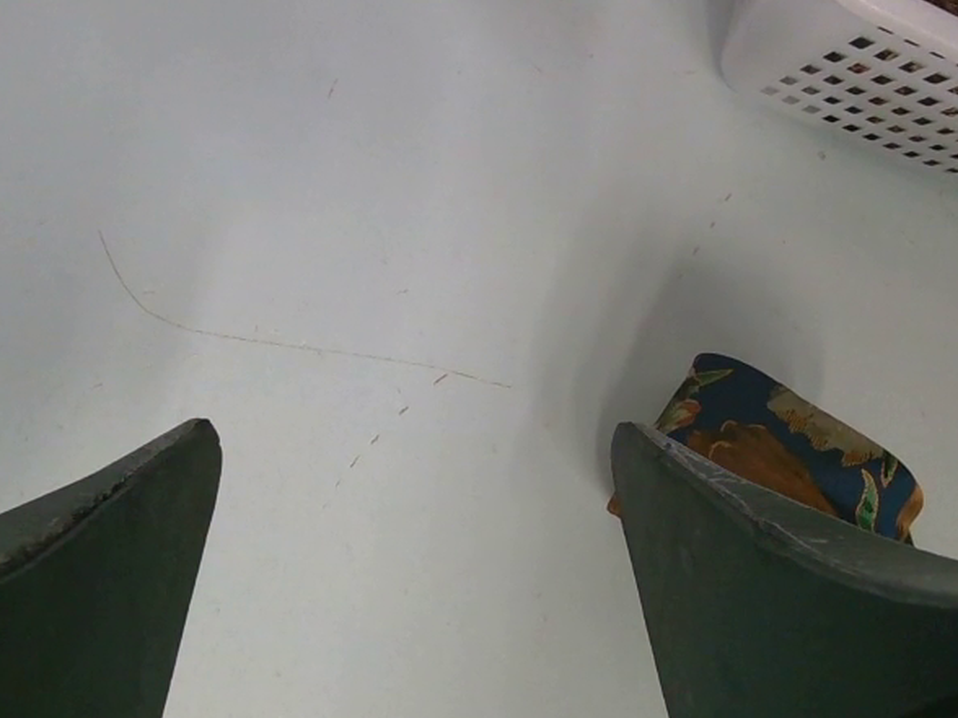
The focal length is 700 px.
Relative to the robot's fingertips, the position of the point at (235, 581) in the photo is lower.
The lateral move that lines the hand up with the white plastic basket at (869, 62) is 167 millimeters right.
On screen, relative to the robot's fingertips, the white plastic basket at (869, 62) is higher.
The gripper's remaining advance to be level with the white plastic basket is 162 millimeters.
